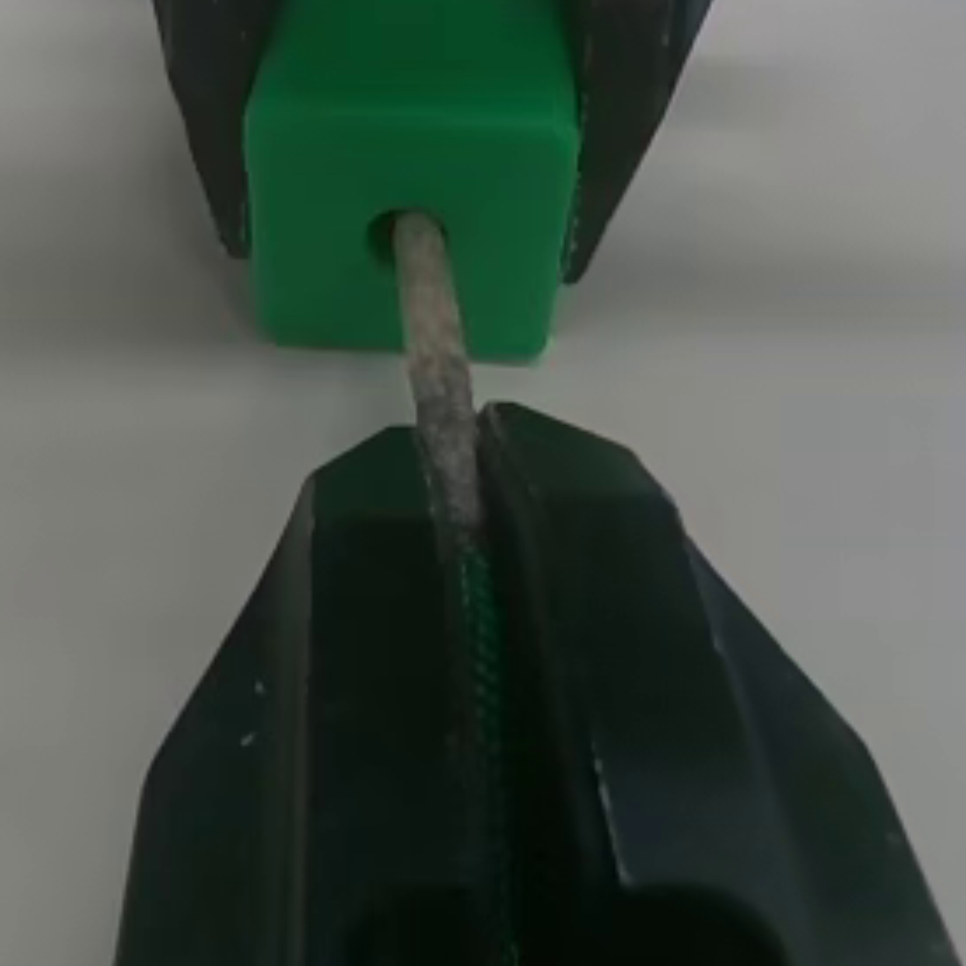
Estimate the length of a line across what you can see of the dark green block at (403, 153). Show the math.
Real span ≈ 2.9 cm
Endpoints: (244, 143), (580, 166)
Apparent span = sqrt((580 - 244)^2 + (166 - 143)^2) = 337 px
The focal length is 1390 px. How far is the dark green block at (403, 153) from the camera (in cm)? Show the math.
Distance from the camera = focal length * real span / apparent span = 1390 * 2.9 / 337 = 12.0 cm
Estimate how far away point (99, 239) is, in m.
0.147
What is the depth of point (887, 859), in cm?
6.2
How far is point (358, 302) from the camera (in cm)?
13.1
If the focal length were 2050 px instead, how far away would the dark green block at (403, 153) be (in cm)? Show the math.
Distance from the camera = focal length * real span / apparent span = 2050 * 2.9 / 337 = 17.6 cm
